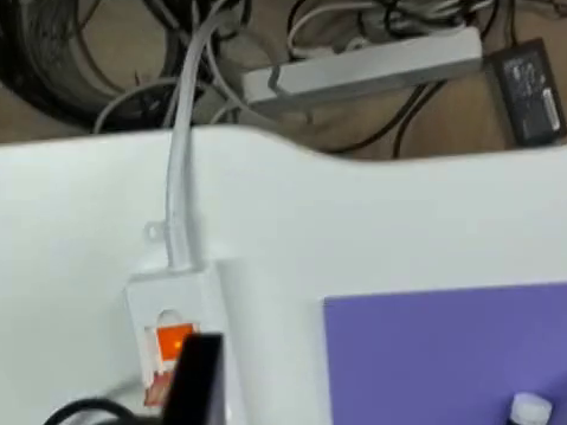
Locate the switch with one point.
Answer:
(175, 339)

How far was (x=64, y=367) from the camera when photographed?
0.538 metres

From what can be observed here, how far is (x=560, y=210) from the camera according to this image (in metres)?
0.492

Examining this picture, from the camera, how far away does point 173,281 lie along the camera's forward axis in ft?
1.580

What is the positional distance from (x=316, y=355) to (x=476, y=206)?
130 mm

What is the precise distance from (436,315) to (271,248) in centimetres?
10.5

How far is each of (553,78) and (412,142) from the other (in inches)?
8.12

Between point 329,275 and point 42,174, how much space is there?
18.1 centimetres

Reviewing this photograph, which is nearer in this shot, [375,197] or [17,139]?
[375,197]

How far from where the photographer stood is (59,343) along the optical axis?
53.6 cm

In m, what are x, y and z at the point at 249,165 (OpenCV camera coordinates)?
(-0.020, -0.027, 0.506)

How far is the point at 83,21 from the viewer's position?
1262mm

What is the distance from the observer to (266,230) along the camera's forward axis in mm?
511

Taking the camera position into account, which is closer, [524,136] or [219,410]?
[219,410]

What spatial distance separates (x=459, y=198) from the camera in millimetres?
497

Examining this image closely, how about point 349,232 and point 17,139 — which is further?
point 17,139

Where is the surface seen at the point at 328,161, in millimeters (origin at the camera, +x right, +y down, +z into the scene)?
(26, -29, 503)

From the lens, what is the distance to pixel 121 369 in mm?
534
